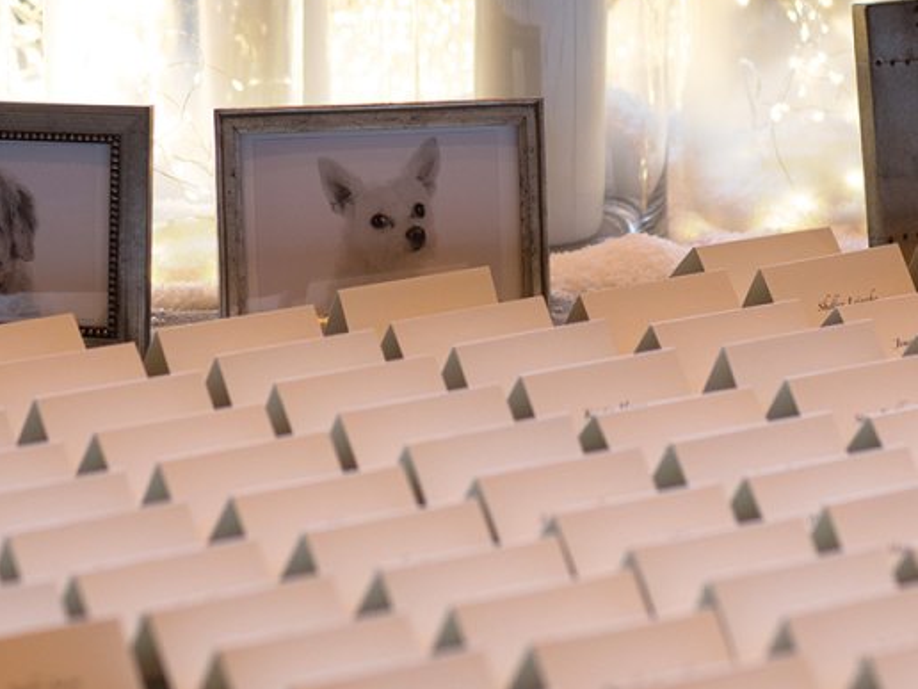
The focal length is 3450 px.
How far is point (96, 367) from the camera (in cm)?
168.8
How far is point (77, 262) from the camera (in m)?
1.77
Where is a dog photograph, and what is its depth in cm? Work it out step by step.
Location: (376, 198)
Edge pixels: (219, 212), (536, 184)
Size in the image = sqrt((536 - 219)^2 + (212 - 184)^2) = 318 px
Physical size ≈ 16.5 cm
Distance = focal length * physical size / size in the image = 3450 * 16.5 / 318 = 179.0 cm
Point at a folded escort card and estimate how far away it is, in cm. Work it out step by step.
Location: (226, 339)
Edge pixels: (144, 356), (315, 317)
Size in the image = sqrt((315 - 144)^2 + (356 - 317)^2) = 175 px
Physical size ≈ 8.7 cm
Distance = focal length * physical size / size in the image = 3450 * 8.7 / 175 = 171.5 cm
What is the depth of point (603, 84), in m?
1.92
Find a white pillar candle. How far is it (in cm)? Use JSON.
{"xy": [547, 8], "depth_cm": 189.7}
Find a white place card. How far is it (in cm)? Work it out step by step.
Location: (463, 579)
Edge pixels: (362, 606), (563, 558)
Size in the image = sqrt((563 - 362)^2 + (606 - 558)^2) = 207 px
Physical size ≈ 8.9 cm
Distance = focal length * physical size / size in the image = 3450 * 8.9 / 207 = 148.3 cm
